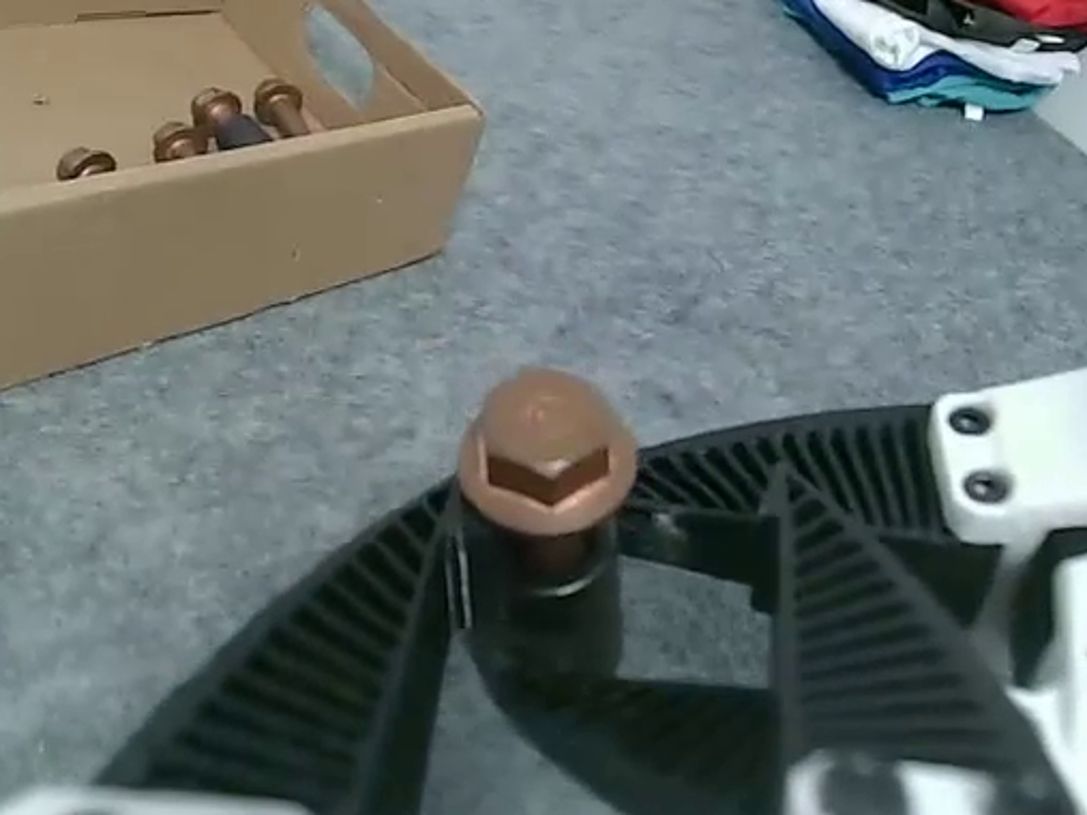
[INFO] the copper-coloured hex-head bolt seen at (549, 455) breadth: 2 cm
